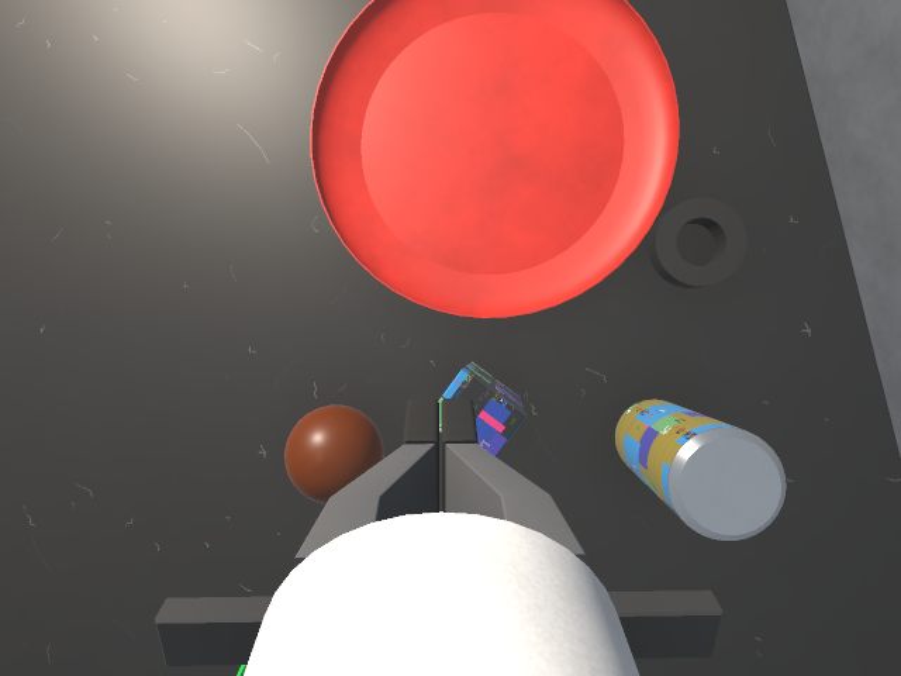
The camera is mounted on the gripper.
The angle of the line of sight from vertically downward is 5°.
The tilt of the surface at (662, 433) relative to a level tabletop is 90°.
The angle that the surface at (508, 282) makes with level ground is 15°.
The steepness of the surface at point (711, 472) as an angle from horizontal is 0°.
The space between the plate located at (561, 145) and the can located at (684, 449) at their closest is 8.4 centimetres.
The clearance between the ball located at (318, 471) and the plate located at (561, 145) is 8.2 centimetres.
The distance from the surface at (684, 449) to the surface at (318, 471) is 21.0 centimetres.
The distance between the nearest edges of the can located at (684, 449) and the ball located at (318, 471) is 15.7 centimetres.
